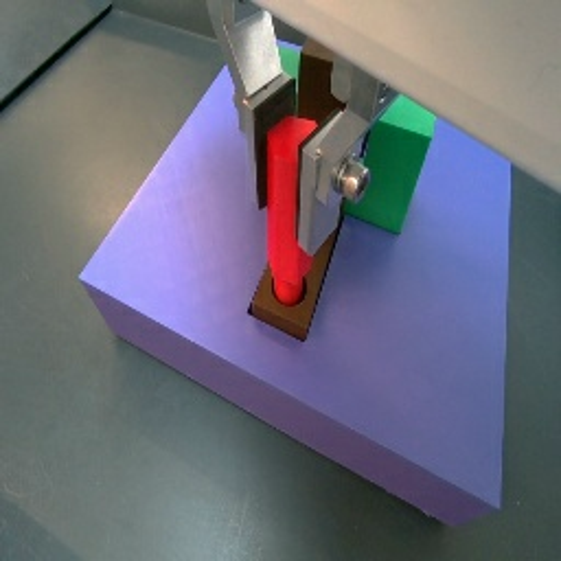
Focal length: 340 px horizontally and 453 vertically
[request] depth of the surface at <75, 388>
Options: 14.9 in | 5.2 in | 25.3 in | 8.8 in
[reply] 8.8 in
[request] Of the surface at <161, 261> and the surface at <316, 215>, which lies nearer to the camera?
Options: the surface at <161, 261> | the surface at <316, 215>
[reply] the surface at <316, 215>
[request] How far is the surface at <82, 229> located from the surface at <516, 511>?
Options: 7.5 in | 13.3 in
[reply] 13.3 in
